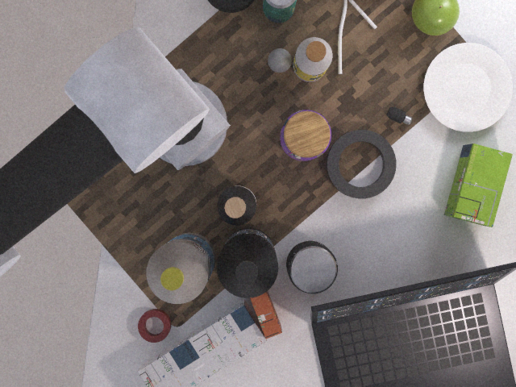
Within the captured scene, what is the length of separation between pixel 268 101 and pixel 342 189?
192mm

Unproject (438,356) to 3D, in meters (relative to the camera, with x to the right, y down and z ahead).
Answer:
(0.301, 0.273, 1.492)

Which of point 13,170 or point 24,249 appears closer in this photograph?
point 13,170

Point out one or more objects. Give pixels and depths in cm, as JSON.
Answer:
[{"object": "laptop", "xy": [418, 335], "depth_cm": 149.1}, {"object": "jar", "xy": [305, 135], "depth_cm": 138.2}]

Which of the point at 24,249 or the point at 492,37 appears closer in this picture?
the point at 492,37

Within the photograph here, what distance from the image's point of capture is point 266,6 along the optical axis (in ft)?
4.596

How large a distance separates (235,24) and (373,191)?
0.362 metres

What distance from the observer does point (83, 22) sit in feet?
7.480

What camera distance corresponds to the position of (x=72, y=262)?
2289mm

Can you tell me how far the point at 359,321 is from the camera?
1.490 metres

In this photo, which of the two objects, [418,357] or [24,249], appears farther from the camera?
[24,249]

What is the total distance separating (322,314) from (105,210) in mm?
409

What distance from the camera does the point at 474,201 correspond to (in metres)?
1.425

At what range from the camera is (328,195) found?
59.04 inches

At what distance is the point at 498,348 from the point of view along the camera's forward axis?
149.2 centimetres

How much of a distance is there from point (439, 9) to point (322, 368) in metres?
0.619

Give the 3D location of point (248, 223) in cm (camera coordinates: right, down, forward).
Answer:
(-1.6, 5.1, 150.0)

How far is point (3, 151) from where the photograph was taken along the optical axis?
2.285 m
